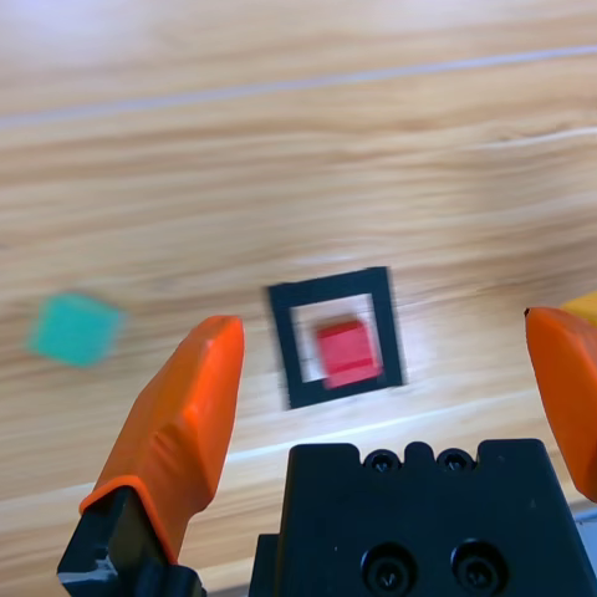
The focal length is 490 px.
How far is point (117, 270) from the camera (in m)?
0.38
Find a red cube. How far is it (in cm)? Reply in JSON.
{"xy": [345, 342], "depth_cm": 38.2}
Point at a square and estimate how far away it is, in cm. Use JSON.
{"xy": [286, 297], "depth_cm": 39.3}
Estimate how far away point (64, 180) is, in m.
0.36
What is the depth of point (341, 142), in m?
0.39
